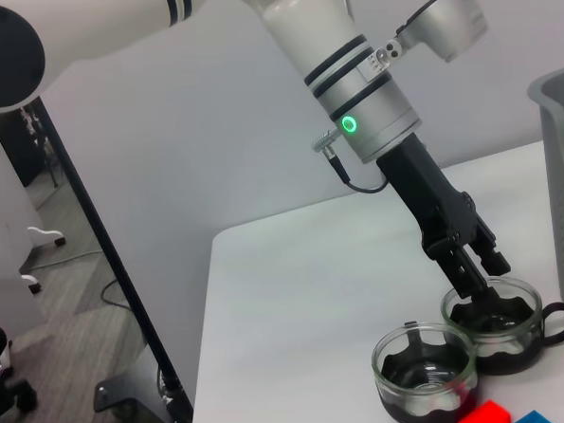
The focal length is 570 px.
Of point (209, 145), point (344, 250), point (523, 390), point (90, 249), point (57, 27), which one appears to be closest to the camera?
point (57, 27)

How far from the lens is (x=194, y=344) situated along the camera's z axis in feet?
2.97

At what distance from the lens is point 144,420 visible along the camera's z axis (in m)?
1.56

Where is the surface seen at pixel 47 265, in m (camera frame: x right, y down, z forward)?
(-1.046, 0.240, 2.608)

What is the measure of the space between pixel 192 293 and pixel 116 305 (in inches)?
54.09

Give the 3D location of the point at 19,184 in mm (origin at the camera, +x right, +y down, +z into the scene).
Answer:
(-1274, -131, 2842)

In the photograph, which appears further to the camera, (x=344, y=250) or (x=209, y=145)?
(x=209, y=145)

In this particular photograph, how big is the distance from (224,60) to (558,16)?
1.354 feet

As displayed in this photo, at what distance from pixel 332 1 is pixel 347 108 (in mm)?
79

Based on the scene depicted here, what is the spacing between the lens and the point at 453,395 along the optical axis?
0.40 m

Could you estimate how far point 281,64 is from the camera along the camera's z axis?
0.71m

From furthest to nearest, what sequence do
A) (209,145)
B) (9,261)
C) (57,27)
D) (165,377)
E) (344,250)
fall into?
(9,261) > (165,377) > (209,145) > (344,250) > (57,27)

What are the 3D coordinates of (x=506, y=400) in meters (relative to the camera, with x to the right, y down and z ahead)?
(0.166, 0.140, 0.425)

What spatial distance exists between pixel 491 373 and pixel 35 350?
1911mm

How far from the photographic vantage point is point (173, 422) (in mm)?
1390

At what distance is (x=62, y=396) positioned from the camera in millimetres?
1755

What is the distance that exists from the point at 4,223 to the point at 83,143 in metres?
2.04

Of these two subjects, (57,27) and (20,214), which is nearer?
(57,27)

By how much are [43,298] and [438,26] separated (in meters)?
2.27

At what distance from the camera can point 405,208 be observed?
71.4 centimetres

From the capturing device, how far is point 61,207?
3.20 metres

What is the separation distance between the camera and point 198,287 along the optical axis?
85.5 centimetres

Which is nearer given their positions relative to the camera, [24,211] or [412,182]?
[412,182]
